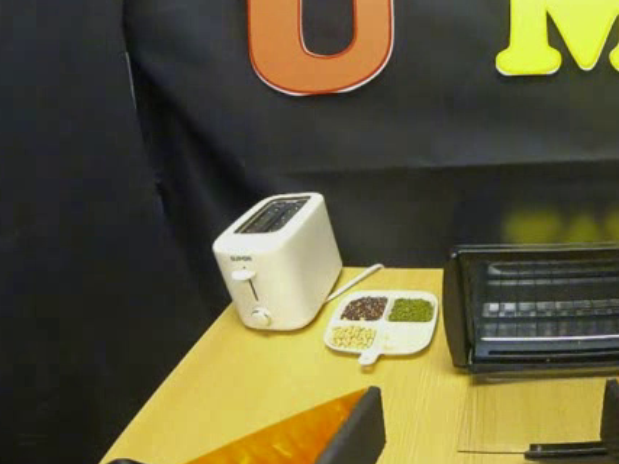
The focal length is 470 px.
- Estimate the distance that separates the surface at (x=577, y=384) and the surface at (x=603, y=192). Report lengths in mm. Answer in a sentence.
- My estimate is 278 millimeters.
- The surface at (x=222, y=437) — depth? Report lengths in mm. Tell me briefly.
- Estimated at 497 millimeters.
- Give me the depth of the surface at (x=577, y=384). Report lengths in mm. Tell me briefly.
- Somewhere near 430 millimeters.
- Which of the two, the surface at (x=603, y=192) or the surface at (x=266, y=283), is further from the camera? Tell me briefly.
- the surface at (x=266, y=283)
